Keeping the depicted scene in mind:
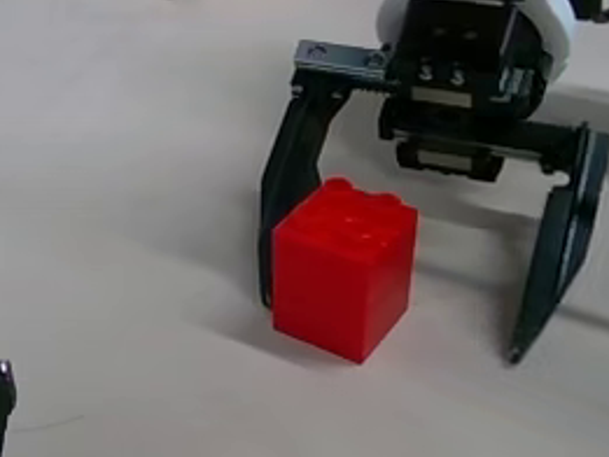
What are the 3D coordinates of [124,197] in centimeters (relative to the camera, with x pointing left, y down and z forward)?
(6.6, -1.1, 33.8)

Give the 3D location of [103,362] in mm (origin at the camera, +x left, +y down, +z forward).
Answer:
(58, 39, 263)

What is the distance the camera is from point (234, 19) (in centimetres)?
47.1

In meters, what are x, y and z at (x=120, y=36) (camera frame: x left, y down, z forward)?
(0.091, -0.093, 0.460)

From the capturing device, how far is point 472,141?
0.952ft

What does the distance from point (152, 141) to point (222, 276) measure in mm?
97

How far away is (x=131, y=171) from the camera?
0.352 metres

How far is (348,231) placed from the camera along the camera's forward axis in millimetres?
245

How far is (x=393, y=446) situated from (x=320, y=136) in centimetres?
10.9

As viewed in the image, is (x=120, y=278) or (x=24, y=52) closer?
(x=120, y=278)

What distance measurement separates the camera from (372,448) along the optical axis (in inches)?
9.30

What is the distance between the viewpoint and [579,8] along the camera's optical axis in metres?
0.298

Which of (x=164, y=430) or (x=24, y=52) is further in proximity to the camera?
(x=24, y=52)

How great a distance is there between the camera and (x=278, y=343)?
0.879 feet

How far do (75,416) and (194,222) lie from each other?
3.77 inches

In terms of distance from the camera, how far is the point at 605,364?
26.5 centimetres

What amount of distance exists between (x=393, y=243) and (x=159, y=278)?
8.8 centimetres

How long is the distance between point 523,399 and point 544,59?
0.104 m

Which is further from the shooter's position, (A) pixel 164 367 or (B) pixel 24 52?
(B) pixel 24 52

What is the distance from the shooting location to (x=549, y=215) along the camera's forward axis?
276 millimetres

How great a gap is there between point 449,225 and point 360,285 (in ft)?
0.272
